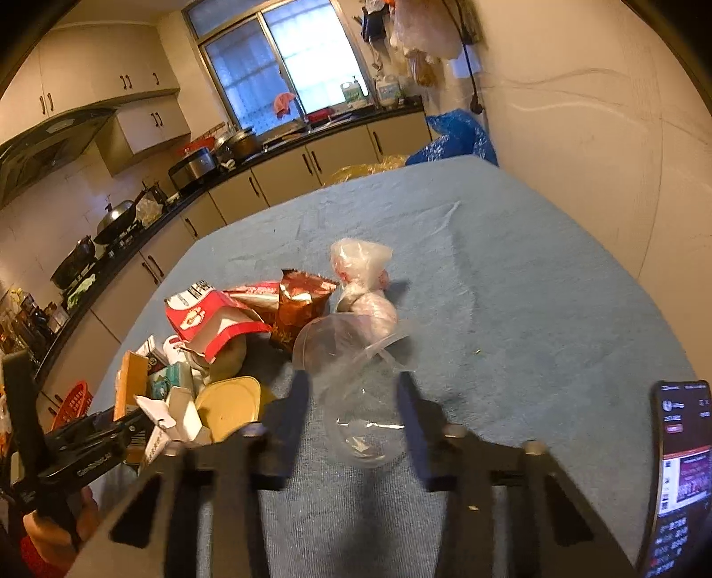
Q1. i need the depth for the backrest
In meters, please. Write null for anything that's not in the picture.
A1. null

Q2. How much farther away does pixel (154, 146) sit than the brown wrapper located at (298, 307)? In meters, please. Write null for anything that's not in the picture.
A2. 1.10 m

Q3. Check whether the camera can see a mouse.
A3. no

